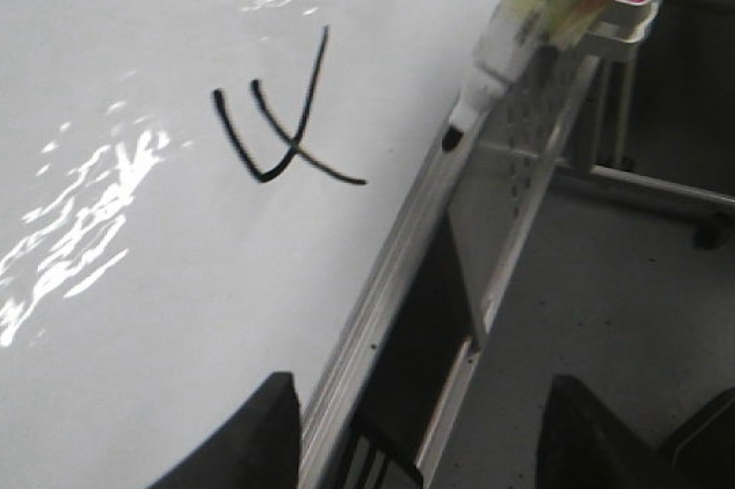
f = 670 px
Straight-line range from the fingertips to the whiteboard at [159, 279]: 5.9 inches.
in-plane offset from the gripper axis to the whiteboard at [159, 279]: Left by 3.5 inches and down by 1.0 inches.
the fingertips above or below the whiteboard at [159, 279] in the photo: Below.
